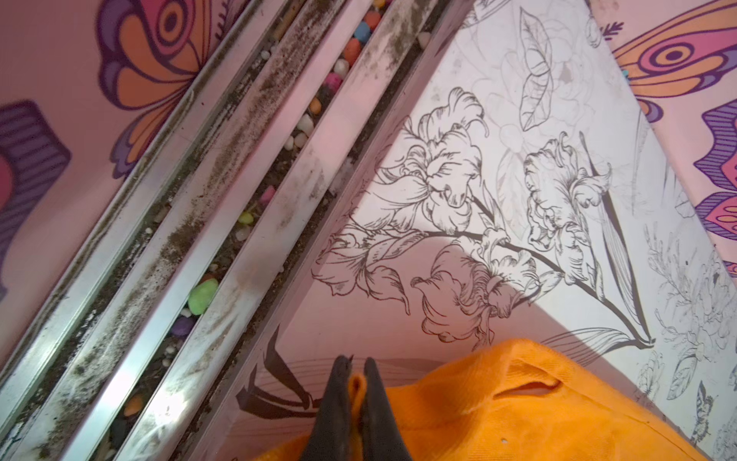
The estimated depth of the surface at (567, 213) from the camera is eighteen centimetres.
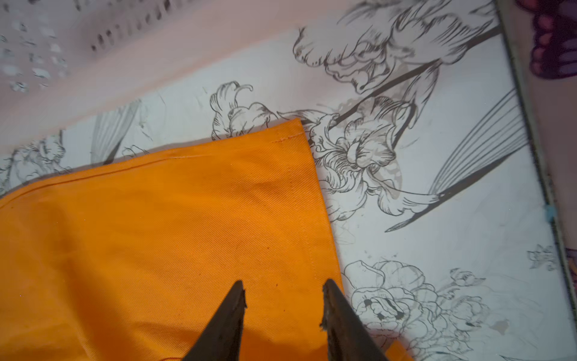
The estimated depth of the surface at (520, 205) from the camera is fifteen centimetres.
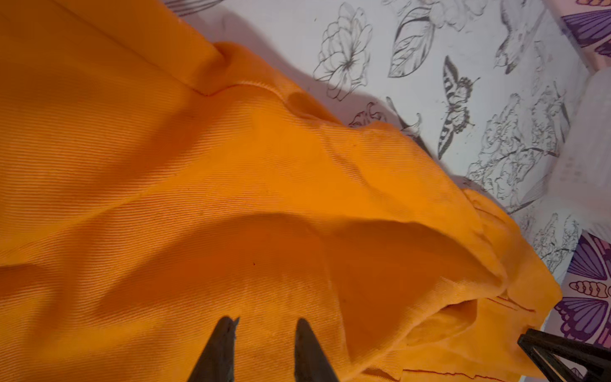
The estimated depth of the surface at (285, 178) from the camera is nineteen centimetres.
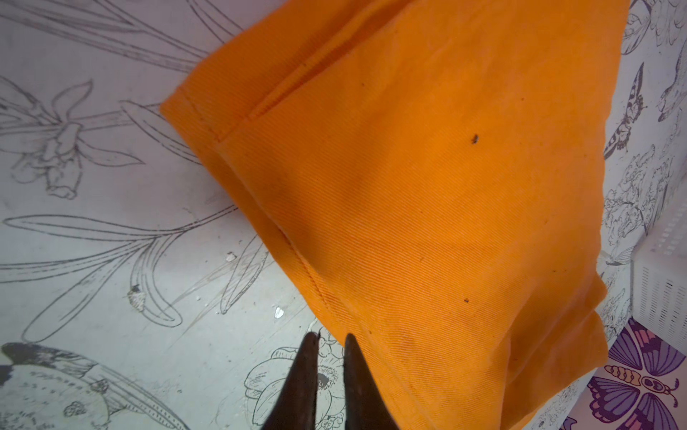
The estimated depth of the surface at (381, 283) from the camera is fourteen centimetres.
